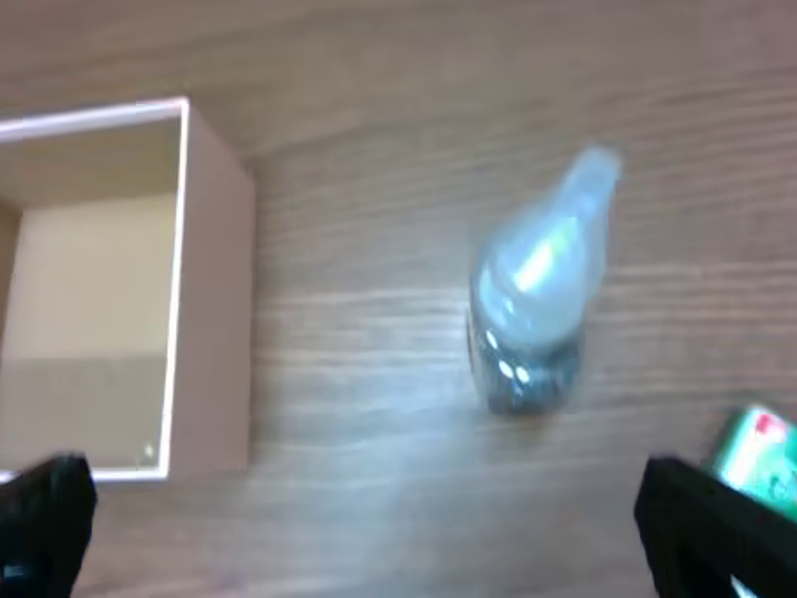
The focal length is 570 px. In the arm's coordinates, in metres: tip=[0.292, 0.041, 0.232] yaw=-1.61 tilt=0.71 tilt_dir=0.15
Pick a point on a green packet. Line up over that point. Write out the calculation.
Green packet: pixel (789, 466)
Spot straight below the gripper: (425, 451)
Offset right in the picture ≈ 0.174 m
Offset up in the picture ≈ -0.005 m
Picture right, in the arm's axes = (cos(yaw), sin(yaw)) = (cos(-1.61), sin(-1.61)) = (-0.039, -0.999)
Picture up, in the arm's axes = (-sin(yaw), cos(yaw)) = (0.999, -0.039)
Move = offset right · picture right + offset up · picture up = 0.174 · (-0.039, -0.999) + (-0.005) · (0.999, -0.039) = (-0.012, -0.174) m
Target = tip + move = (0.292, 0.041) + (-0.012, -0.174) = (0.280, -0.133) m
Length of the move = √((-0.012)² + (-0.174)²) = 0.174 m
Lined up before moving (within 0.02 m)? 0.174 ≥ 0.02, so no
